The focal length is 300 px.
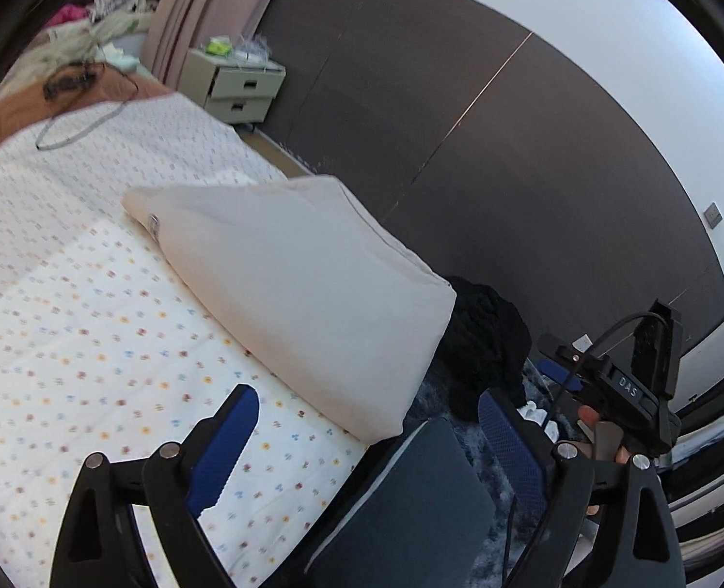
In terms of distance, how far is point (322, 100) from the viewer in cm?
116.8

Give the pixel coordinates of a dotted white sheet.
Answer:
(77, 318)

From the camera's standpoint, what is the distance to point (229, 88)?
99.9 cm

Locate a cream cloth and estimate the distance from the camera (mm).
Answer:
(291, 289), 285 mm

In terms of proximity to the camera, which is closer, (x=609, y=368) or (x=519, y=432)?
(x=519, y=432)

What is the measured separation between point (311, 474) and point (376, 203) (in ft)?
3.878

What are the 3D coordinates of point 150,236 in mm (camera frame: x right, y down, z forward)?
(-266, -76, 302)

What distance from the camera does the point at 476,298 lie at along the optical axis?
104.2 cm

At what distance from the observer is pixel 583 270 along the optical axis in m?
0.939

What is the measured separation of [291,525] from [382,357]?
0.630 ft

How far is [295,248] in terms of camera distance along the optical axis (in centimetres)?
32.3

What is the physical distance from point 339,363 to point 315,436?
8.3 cm

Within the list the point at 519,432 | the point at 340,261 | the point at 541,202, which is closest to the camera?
the point at 519,432

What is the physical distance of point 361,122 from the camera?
1.133 meters

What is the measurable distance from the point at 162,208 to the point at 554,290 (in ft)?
4.160

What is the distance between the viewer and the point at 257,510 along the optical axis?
0.199 meters

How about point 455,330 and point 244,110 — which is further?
point 244,110

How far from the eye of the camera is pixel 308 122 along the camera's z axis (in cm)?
125.2

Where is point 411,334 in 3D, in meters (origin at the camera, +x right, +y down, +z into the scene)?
(0.057, 0.046, 0.338)
